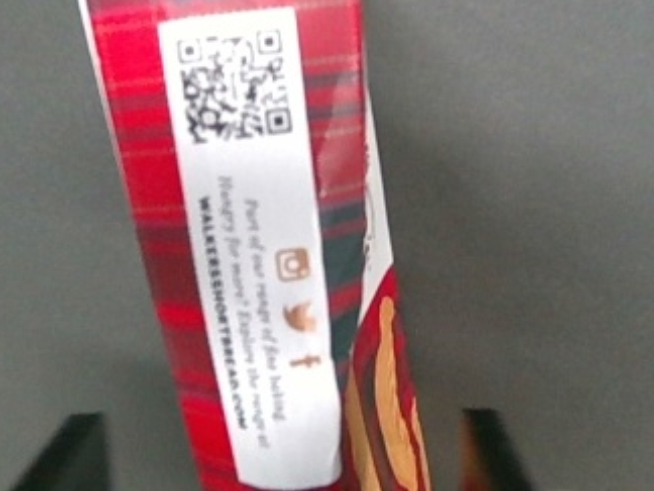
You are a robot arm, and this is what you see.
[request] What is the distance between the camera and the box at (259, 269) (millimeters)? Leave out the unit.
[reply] 115
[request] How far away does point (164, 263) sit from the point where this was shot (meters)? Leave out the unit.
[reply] 0.119
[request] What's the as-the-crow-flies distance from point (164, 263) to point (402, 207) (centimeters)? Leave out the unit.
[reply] 11.6
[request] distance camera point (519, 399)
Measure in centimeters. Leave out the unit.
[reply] 24.4
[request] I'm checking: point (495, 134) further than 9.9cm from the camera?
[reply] Yes
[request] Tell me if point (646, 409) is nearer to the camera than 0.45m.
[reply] Yes
